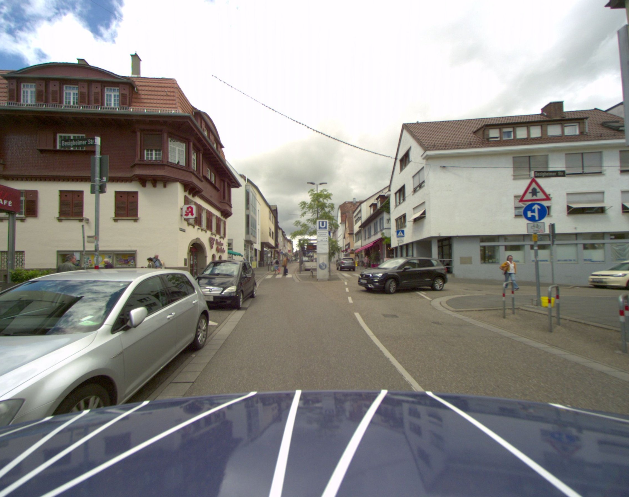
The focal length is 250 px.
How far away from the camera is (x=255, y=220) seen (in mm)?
33630

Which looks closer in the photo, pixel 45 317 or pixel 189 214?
pixel 45 317

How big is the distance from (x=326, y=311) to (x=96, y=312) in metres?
5.90

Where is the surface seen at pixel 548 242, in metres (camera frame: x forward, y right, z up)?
(18.42, 15.89, 0.32)

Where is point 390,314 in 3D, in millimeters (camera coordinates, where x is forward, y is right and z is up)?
(7688, 2259, -1985)

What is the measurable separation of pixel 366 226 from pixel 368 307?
32.9 meters

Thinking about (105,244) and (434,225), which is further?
(434,225)

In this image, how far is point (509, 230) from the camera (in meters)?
18.4

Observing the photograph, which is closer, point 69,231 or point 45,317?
point 45,317

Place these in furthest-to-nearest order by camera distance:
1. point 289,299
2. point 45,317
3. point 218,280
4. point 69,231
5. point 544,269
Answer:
point 544,269, point 69,231, point 289,299, point 218,280, point 45,317

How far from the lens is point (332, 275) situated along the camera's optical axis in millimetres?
22879

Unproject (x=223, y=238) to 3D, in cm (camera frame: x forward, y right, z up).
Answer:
(2191, -804, 85)

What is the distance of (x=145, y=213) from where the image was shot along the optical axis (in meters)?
13.9

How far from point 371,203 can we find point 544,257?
27.6 metres

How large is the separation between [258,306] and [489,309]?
300 inches

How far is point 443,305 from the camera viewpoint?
30.0 ft

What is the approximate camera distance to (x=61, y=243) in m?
13.1

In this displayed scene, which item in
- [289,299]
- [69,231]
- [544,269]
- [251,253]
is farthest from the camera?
[251,253]

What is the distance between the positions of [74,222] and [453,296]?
19730 millimetres

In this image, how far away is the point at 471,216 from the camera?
18558 mm

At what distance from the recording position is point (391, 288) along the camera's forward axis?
1095 centimetres

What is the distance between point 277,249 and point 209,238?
42.7 m

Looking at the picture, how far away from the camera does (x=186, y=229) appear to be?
1505cm
